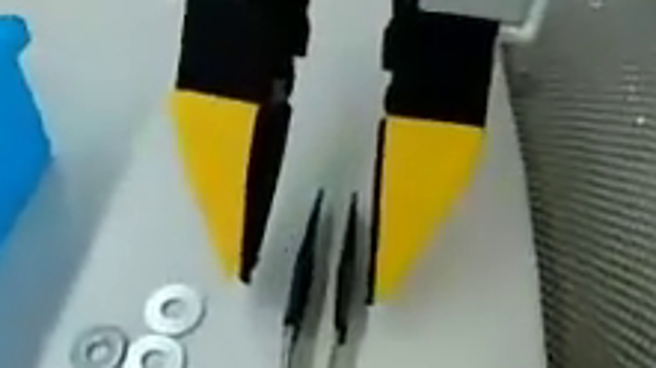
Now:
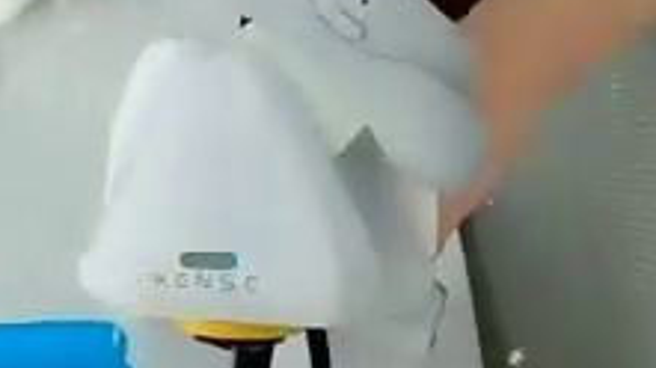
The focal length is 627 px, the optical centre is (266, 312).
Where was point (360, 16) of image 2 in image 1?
moved
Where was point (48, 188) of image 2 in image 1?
out of view
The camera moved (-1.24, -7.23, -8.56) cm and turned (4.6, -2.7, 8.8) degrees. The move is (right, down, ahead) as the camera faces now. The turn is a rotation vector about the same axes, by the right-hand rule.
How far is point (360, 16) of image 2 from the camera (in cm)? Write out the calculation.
Match in image 1: it moved, so can't triangulate
Depth by eye ≈ 8.7 cm
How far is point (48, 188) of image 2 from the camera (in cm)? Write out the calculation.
Match in image 1: out of view, so can't triangulate
Depth by eye ≈ 42.8 cm
